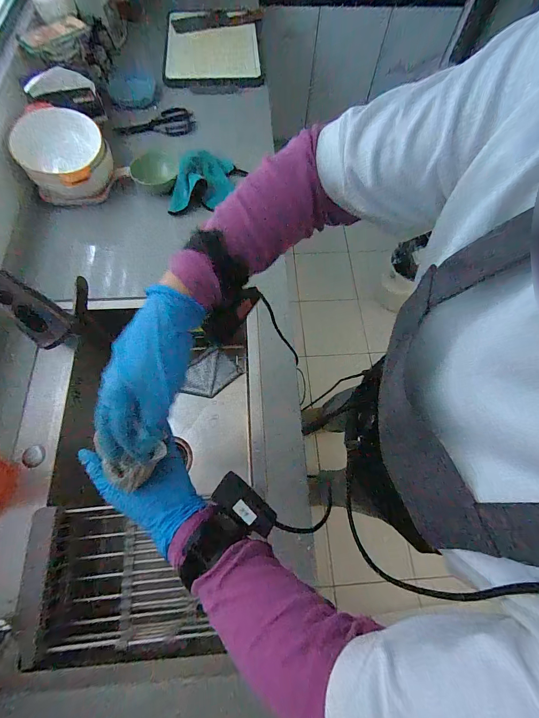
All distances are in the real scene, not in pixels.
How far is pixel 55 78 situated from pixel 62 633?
3.467 ft

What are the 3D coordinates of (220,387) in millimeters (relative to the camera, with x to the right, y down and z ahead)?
(-128, 74, 813)

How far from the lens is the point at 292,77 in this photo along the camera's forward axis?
921mm

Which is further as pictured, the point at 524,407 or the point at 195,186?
the point at 195,186

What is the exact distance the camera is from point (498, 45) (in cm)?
19.7

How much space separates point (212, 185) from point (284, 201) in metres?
0.572

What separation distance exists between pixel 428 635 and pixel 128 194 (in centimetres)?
92.5

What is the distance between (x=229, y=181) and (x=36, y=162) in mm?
447

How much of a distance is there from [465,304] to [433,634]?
0.218 meters

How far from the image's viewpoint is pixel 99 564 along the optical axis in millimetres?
553

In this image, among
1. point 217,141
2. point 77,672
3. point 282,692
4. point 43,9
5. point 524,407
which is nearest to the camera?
point 524,407

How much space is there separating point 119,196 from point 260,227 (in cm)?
64.3

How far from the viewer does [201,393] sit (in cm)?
80.6

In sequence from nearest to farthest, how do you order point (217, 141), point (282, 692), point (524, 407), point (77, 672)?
point (524, 407)
point (282, 692)
point (77, 672)
point (217, 141)

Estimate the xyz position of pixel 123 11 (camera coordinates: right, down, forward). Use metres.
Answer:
(-0.475, -1.133, 1.024)

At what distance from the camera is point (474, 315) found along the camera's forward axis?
0.212 meters

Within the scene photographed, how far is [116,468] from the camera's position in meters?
0.308

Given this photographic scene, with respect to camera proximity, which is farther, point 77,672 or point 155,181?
point 155,181

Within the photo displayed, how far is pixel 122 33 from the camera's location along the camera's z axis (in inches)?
39.47

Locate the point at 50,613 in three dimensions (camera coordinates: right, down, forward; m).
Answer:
(-0.345, 0.401, 0.495)

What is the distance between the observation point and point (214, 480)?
0.777 m

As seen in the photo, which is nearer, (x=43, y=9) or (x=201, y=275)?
(x=201, y=275)

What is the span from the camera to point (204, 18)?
1.054m
